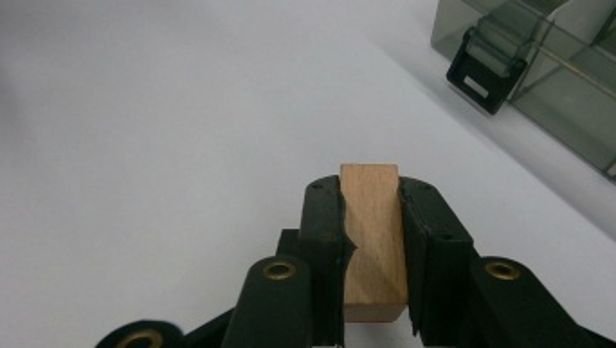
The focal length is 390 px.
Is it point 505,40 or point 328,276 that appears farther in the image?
point 505,40

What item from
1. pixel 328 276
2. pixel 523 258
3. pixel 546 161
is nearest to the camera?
pixel 328 276

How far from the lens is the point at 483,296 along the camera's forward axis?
0.198 ft

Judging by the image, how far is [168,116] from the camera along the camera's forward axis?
17.1cm

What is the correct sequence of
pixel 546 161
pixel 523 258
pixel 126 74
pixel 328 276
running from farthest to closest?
pixel 126 74 → pixel 546 161 → pixel 523 258 → pixel 328 276

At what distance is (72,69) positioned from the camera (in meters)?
0.19

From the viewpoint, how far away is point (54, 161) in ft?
0.53

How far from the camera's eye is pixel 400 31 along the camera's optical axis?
0.638 feet

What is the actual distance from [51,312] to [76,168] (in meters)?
0.06

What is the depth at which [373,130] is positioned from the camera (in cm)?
16.0

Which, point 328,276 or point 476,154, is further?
point 476,154

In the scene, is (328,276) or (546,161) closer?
(328,276)

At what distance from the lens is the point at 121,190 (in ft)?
0.50

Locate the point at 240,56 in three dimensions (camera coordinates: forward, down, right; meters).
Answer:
(0.190, -0.055, -0.032)

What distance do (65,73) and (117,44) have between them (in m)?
0.03

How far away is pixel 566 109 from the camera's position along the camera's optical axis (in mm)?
139

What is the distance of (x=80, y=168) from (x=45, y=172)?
0.042ft

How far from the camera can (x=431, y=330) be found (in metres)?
0.07

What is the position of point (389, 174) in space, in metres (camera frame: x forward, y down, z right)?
(0.100, 0.000, 0.021)

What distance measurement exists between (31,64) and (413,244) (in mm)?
201

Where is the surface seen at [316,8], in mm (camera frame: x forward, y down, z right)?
(208, -87, 5)

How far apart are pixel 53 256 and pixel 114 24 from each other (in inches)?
5.02
